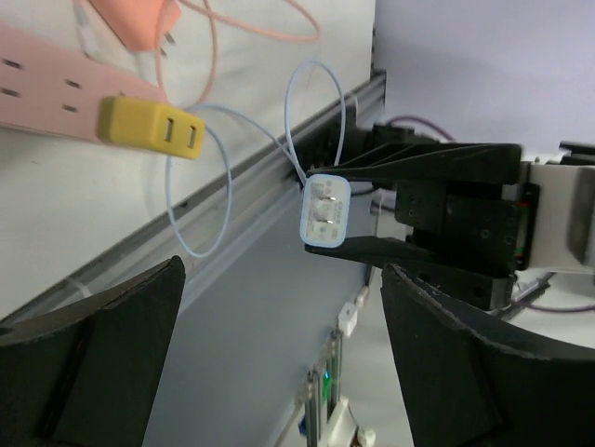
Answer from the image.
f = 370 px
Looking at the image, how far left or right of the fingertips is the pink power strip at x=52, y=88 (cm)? 11.8 left
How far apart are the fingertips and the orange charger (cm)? 18.0
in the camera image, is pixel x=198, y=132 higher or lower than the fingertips higher
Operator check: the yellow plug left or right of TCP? left
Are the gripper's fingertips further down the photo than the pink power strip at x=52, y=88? yes
